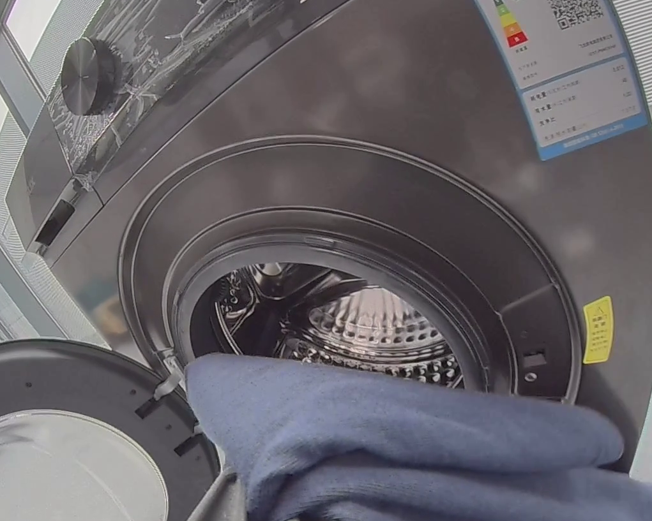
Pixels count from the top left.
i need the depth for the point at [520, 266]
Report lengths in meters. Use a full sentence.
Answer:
The point at [520, 266] has a depth from the camera of 0.195 meters.
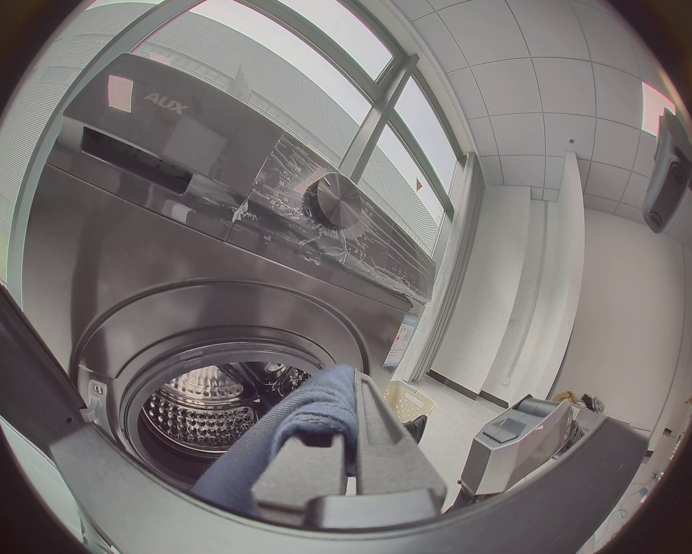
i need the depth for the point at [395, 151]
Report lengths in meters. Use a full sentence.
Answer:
The point at [395, 151] has a depth from the camera of 1.259 meters.
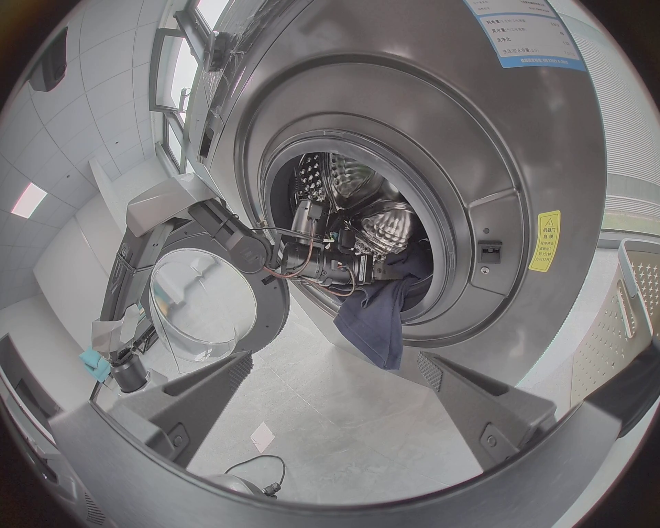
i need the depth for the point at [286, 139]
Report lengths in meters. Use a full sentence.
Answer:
The point at [286, 139] has a depth from the camera of 0.179 meters.
